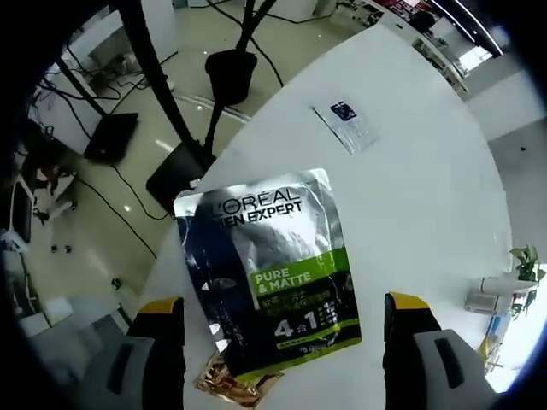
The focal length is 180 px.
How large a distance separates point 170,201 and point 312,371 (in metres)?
0.851

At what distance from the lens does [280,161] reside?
13.4 cm

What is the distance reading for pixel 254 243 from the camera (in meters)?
0.121

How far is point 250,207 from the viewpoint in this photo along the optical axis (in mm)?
124

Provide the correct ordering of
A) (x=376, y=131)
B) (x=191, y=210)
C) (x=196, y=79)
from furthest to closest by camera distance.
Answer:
(x=196, y=79) → (x=376, y=131) → (x=191, y=210)

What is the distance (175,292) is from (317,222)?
0.388 feet

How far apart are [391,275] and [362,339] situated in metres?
0.069

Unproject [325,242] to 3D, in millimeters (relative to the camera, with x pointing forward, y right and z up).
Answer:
(132, 33, -19)

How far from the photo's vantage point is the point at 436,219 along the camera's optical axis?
0.554 feet

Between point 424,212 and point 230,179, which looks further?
point 424,212

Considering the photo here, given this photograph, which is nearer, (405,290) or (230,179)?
(230,179)

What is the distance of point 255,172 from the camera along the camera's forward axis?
12.9cm

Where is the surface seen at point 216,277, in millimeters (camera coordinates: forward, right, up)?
(113, -44, -41)

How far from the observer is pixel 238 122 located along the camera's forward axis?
3.047ft

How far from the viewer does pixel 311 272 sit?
12.6 cm

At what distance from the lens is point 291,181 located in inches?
5.24

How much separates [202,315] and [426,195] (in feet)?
0.857
